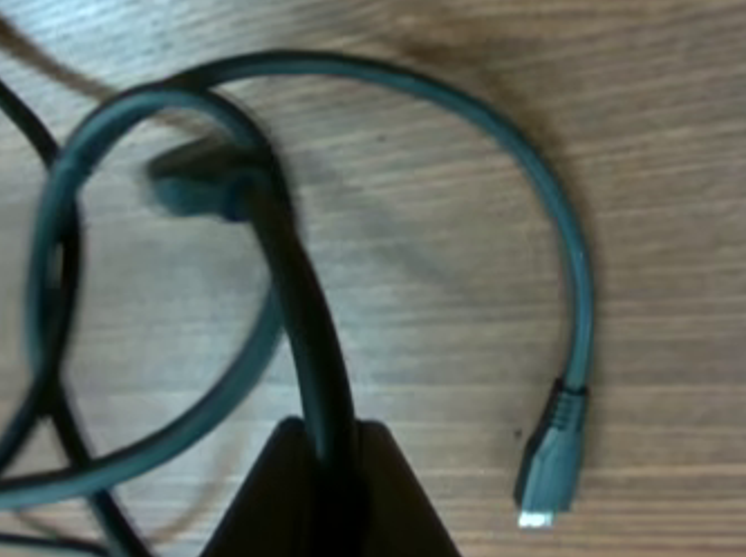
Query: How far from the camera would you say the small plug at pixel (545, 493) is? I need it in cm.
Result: 20.2 cm from the camera.
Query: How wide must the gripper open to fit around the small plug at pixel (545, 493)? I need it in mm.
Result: Probably around 15 mm.
